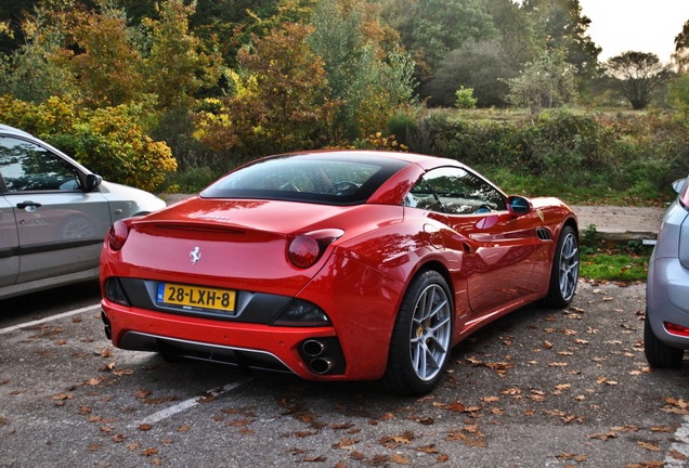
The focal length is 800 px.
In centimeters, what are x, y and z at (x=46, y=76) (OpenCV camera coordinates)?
(-726, -383, 1938)

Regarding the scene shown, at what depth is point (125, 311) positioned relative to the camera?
15.0 feet

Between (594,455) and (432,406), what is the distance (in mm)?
1004

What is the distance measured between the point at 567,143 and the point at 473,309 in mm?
12502

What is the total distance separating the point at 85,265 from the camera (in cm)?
714

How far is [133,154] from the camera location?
38.6 feet

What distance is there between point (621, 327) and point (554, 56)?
62.3 ft

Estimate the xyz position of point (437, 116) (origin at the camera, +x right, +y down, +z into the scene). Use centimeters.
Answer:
(218, -276, 1873)

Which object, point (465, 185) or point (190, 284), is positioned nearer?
point (190, 284)

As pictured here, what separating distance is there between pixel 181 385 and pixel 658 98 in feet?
112

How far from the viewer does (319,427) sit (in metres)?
4.17

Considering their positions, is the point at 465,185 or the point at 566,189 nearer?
the point at 465,185

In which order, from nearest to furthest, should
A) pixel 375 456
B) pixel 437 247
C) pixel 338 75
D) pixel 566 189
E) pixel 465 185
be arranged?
pixel 375 456 < pixel 437 247 < pixel 465 185 < pixel 566 189 < pixel 338 75

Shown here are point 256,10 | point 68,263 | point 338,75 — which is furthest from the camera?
point 256,10

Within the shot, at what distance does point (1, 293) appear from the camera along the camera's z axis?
6.40 meters

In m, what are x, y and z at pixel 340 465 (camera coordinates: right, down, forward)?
(-0.02, 1.07, 3.67)

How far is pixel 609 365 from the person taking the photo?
542cm

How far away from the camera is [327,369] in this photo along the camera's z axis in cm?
424

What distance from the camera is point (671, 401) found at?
4.65 meters

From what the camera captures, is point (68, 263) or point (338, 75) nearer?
point (68, 263)

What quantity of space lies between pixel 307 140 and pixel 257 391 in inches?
549

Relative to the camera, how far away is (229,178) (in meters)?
5.40

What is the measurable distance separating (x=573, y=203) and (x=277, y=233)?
11.7 m
